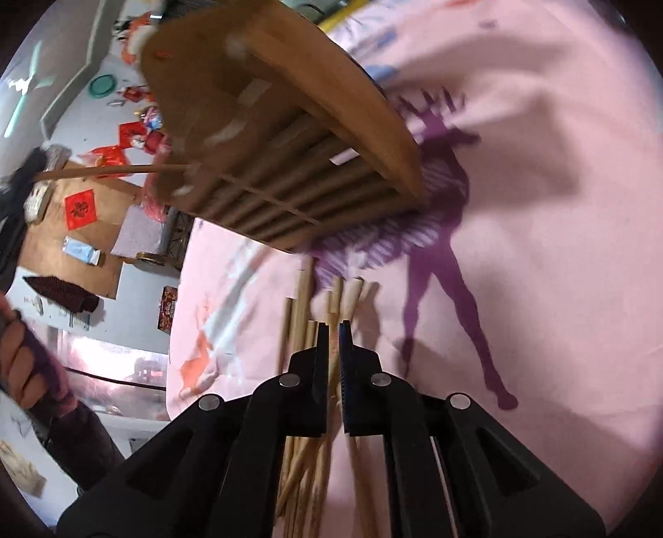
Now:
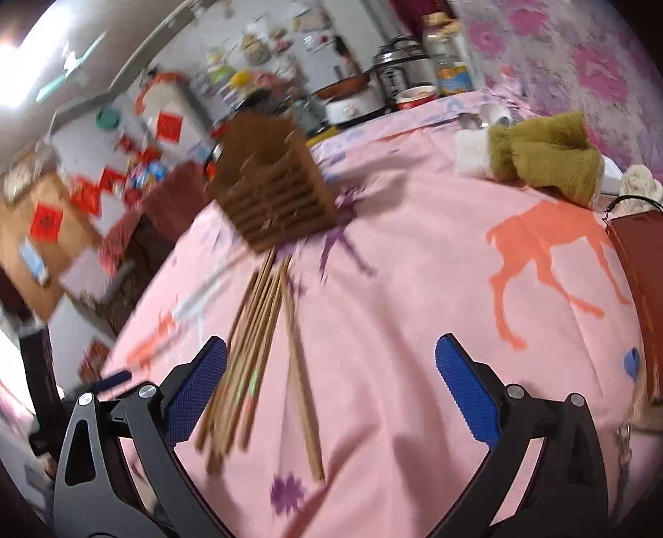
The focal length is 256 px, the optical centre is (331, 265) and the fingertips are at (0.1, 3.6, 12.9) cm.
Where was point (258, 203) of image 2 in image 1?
[248, 194]
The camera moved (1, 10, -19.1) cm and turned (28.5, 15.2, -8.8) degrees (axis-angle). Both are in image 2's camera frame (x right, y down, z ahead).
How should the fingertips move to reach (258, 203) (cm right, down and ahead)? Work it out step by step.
In image 1: (248, 194)
Lens distortion: small
With the camera's turn undone = (248, 194) rotated by (-28.5, -15.2, 8.8) degrees = (170, 305)
Disparity in y = 305 - 203 = 102 px
Pixels from centre = 305 - 265 = 40 px
Depth = (focal length × move down - pixels from centre × move ahead) / disparity = (256 × 10 - 40 × (-19.1)) / 102 = (2560 - (-764)) / 102 = 3324 / 102 = 32.6 cm
Right of the camera ≈ -9.8 cm
Down from the camera ≈ -8.2 cm
From the fingertips = (right, down, depth) - fingertips = (-9.8, -8.2, 32.6) - (0.1, 3.6, 12.9) = (-9.9, -11.8, 19.7) cm
Between the fingers? no
